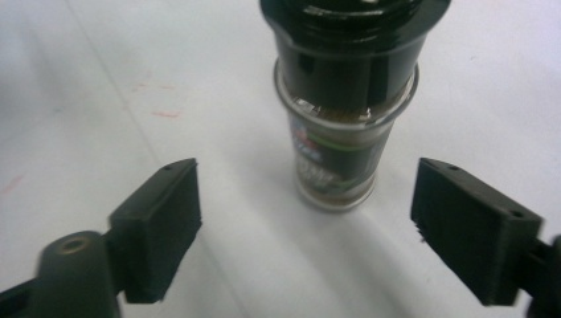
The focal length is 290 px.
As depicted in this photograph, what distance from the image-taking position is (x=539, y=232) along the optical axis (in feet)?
0.20

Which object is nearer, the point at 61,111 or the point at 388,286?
the point at 388,286

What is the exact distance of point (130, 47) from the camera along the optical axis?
0.735ft

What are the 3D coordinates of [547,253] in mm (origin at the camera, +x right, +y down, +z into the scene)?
(58, 21, 62)

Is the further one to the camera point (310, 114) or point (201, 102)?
point (201, 102)

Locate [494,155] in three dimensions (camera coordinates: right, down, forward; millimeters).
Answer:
(110, -2, 147)

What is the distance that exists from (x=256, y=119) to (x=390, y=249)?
10.3 centimetres

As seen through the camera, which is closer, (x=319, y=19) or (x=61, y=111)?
(x=319, y=19)

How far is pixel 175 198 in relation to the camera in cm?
7.6

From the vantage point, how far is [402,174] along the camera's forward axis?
0.488ft

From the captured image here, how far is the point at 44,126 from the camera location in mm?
195

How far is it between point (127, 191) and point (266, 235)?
0.280ft

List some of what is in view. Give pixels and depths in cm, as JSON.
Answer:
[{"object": "jar", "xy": [344, 133], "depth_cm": 8.3}]

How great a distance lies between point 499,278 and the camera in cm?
6.6

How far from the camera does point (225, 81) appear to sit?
0.20m

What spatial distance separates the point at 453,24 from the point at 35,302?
0.24 metres

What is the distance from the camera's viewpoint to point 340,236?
0.14m

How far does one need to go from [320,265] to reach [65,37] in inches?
10.71
